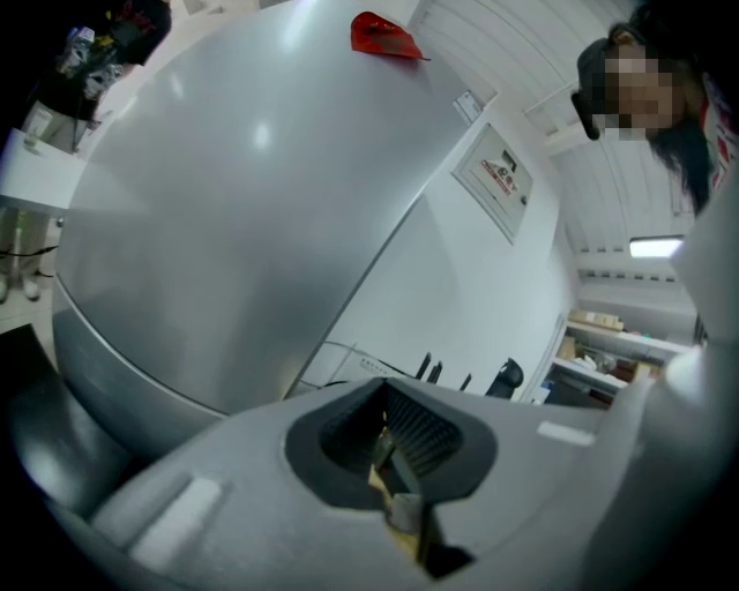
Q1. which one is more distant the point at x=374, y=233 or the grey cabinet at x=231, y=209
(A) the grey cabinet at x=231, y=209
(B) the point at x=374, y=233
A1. B

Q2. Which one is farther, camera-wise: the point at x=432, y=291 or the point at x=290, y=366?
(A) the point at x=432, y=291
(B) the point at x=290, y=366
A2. A

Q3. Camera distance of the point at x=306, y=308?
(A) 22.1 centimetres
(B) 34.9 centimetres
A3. A

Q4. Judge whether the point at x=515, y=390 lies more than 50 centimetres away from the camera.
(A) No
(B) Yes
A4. B

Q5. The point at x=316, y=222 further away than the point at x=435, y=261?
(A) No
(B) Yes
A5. A

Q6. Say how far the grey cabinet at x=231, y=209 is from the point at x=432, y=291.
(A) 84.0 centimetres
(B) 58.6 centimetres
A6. B

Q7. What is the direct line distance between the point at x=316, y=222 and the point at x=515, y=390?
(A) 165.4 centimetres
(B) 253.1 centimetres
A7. A

